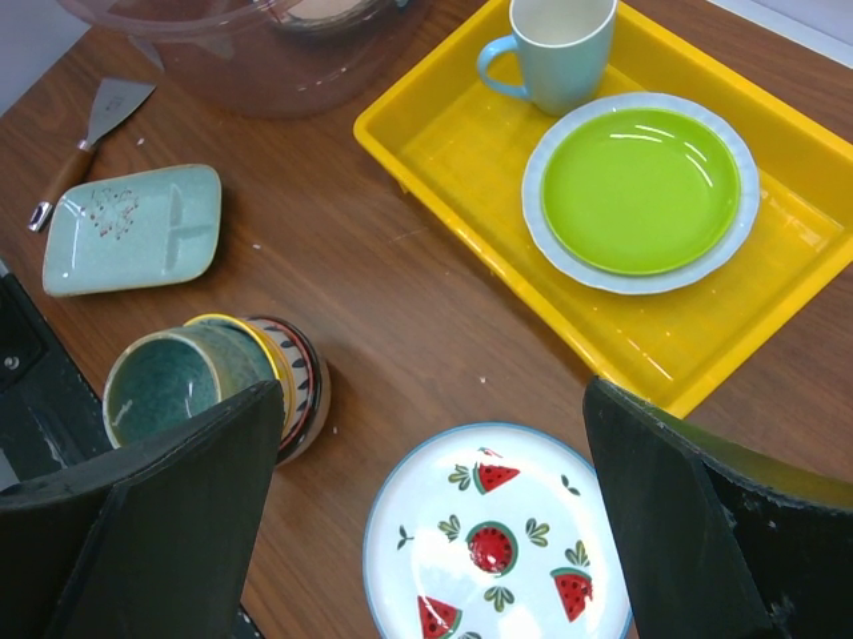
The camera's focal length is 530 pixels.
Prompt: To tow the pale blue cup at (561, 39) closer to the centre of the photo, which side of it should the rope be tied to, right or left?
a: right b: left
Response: b

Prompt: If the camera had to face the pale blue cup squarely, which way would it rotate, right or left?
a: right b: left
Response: a

